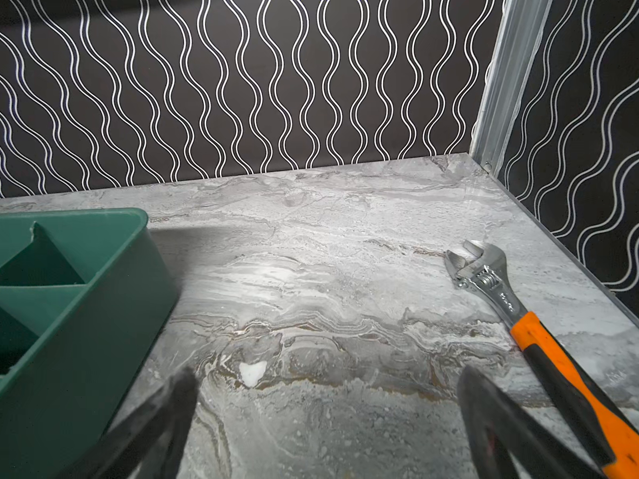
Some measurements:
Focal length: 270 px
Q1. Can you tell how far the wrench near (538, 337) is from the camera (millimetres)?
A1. The depth is 179 millimetres.

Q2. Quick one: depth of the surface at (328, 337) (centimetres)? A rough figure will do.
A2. 21 centimetres or so.

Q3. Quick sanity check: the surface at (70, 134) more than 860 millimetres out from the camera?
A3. no

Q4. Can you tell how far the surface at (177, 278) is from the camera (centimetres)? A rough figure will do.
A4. The surface at (177, 278) sits about 28 centimetres away.

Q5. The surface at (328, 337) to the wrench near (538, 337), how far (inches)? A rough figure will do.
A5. Roughly 6 inches.

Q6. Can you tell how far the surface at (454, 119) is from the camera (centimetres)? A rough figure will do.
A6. The depth is 41 centimetres.

